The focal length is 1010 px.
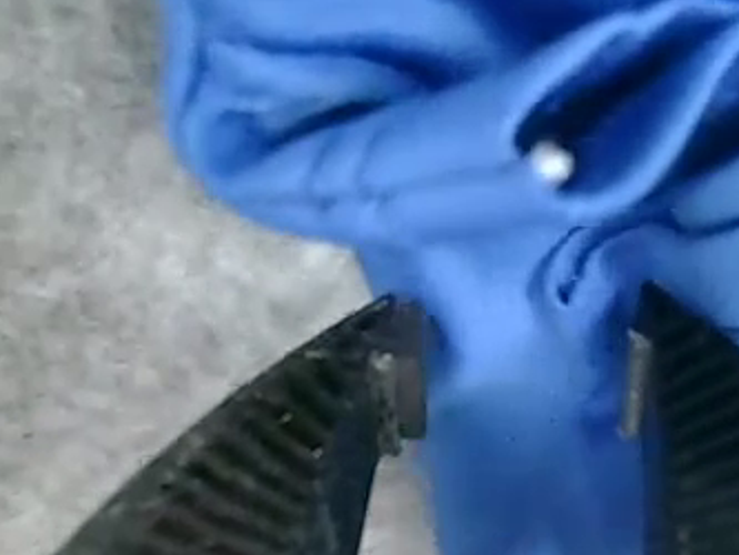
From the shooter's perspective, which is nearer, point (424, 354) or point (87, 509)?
point (424, 354)

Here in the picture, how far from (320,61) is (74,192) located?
0.128ft

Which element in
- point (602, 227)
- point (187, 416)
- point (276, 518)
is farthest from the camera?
point (187, 416)

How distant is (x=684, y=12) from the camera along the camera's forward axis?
0.104m

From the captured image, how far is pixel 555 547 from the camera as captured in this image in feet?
0.470

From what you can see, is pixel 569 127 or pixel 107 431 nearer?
pixel 569 127

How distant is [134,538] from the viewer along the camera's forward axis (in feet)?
0.310

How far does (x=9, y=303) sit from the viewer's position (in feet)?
0.463

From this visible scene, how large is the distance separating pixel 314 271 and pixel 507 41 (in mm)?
41

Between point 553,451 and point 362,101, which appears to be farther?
point 553,451

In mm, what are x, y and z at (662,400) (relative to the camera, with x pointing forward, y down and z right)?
(107, 13, 31)

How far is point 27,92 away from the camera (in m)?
0.126

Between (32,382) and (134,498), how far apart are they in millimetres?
54

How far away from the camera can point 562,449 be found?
137mm

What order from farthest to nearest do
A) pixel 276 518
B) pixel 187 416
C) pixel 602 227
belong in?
pixel 187 416 > pixel 602 227 > pixel 276 518

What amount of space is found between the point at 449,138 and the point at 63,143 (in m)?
0.051

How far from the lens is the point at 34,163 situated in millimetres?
130

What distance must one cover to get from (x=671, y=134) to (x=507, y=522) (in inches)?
2.45

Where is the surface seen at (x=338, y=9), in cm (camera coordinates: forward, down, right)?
(10.8, -2.9, -0.3)

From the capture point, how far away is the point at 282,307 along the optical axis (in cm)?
13.7

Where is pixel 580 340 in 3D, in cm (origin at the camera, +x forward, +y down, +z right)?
(12.9, 0.8, 2.7)

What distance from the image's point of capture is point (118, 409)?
14.7cm
